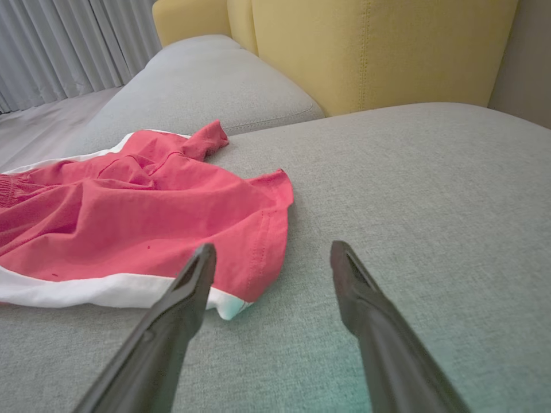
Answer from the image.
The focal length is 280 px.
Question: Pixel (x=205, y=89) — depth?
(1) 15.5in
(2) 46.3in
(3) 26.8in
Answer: (3)

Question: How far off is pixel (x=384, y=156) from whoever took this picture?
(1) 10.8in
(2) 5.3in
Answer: (1)

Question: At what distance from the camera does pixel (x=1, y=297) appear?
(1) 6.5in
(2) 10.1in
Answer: (1)

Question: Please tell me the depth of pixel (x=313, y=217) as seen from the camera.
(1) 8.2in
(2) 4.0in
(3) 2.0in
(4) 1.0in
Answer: (1)

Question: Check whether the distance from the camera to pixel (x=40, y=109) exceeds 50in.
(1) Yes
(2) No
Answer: (1)

